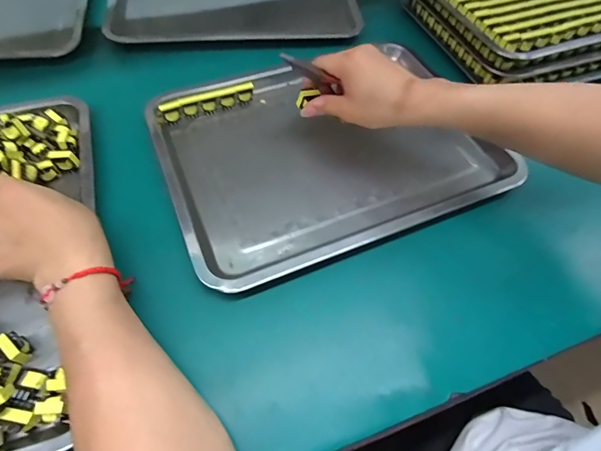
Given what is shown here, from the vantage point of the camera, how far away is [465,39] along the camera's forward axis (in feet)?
1.73

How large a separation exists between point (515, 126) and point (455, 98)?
57 millimetres

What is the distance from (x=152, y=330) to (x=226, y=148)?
0.23 m

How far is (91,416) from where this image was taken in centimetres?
22.9

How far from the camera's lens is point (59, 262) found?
0.885 feet

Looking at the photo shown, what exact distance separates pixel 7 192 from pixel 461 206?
0.43 m

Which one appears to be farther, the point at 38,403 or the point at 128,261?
the point at 128,261

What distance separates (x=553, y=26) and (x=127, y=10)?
0.63m

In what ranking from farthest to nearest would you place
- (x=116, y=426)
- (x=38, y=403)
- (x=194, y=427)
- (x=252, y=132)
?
1. (x=252, y=132)
2. (x=38, y=403)
3. (x=194, y=427)
4. (x=116, y=426)

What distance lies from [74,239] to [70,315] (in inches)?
2.43

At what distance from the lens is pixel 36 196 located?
0.30 m

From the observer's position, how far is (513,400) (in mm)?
464

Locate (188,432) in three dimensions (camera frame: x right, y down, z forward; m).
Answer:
(-0.073, 0.134, 0.238)

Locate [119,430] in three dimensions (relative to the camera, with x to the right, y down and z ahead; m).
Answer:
(-0.109, 0.122, 0.217)

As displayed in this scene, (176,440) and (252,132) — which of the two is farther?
(252,132)

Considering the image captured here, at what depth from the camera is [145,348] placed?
0.27m

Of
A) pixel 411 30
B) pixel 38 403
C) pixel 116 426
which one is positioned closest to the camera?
pixel 116 426

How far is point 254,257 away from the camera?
1.208 ft

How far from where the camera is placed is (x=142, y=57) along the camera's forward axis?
0.54m

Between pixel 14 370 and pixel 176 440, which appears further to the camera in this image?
pixel 14 370

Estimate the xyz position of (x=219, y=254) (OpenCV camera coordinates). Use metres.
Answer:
(-0.082, 0.029, 0.367)

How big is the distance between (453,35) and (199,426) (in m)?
0.59

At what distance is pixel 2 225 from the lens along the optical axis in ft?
0.94
